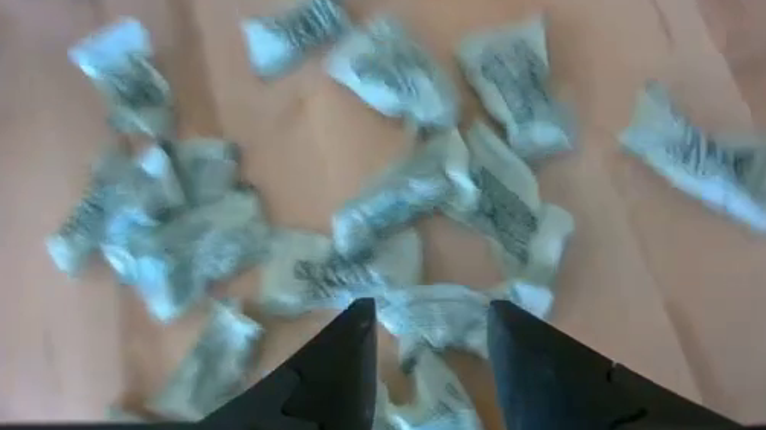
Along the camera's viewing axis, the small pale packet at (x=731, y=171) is 5.7 inches out.
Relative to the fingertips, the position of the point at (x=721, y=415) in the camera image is lower.
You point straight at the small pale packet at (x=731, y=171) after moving 3.6 inches to the right and 0.9 inches up.
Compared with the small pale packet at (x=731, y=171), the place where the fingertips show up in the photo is lower.
